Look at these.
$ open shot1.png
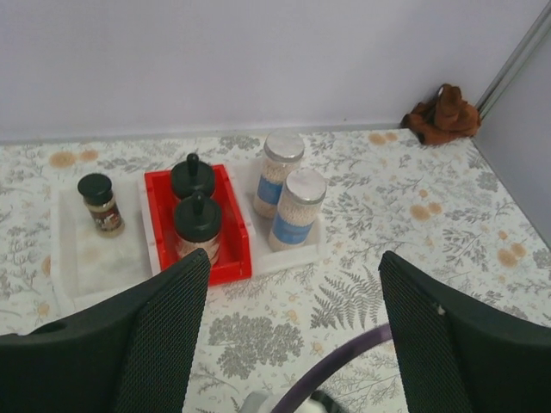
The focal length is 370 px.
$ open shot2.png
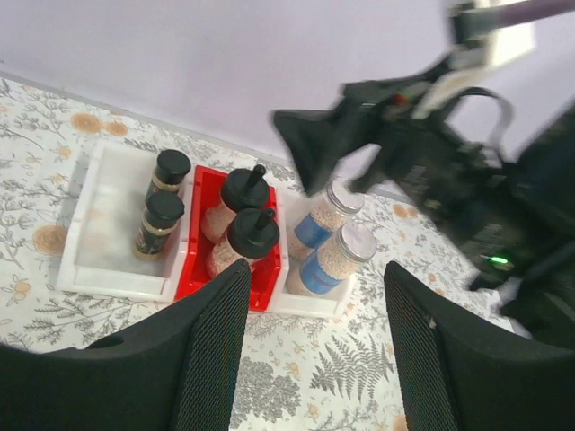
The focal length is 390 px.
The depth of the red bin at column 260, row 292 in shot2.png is 51.7 centimetres.
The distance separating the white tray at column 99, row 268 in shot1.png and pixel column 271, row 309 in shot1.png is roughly 25.5 centimetres.
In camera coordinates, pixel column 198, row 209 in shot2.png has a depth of 50.3 centimetres.
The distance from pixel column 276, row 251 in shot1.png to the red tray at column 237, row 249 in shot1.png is 5.8 centimetres.
